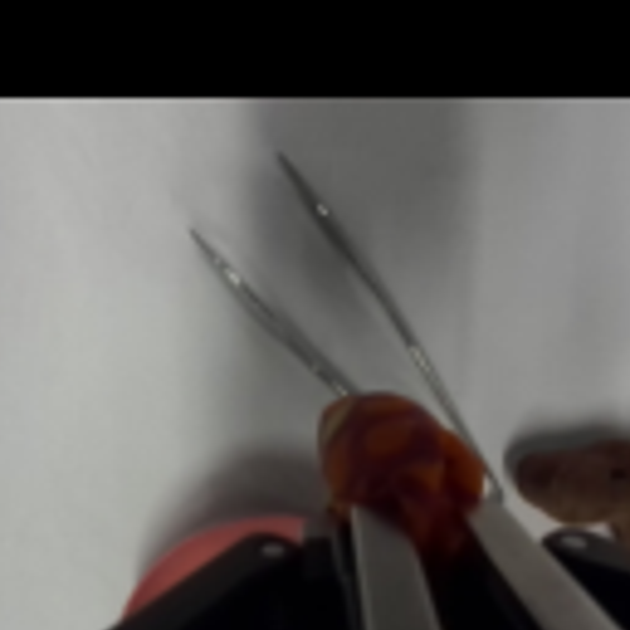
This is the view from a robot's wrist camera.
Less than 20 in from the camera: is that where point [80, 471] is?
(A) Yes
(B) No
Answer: A
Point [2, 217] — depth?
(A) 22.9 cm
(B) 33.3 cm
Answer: B
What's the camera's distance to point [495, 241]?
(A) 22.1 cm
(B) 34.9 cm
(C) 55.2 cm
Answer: B
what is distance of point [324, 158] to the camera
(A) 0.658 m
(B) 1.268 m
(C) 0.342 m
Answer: C
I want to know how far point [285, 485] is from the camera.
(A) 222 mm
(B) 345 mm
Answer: B
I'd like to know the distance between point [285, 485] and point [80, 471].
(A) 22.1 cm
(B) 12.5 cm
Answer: B
